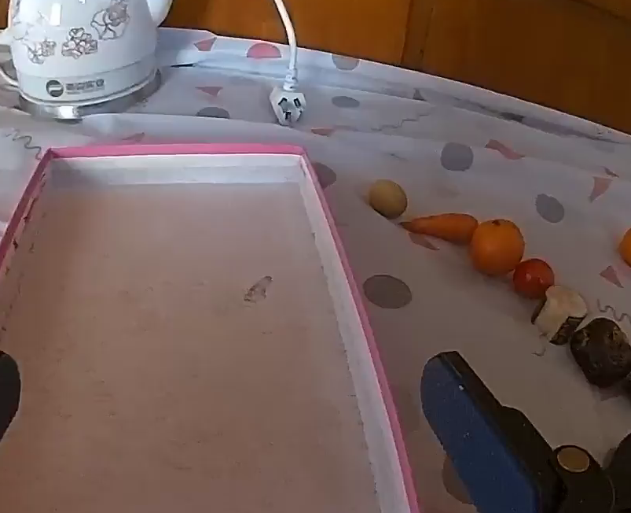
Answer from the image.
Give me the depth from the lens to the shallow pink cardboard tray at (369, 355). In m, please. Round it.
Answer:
0.22m
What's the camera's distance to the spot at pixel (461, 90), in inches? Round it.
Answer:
20in
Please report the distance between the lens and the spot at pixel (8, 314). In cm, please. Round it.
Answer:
22cm
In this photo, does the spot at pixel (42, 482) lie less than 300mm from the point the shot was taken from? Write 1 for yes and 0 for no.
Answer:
1
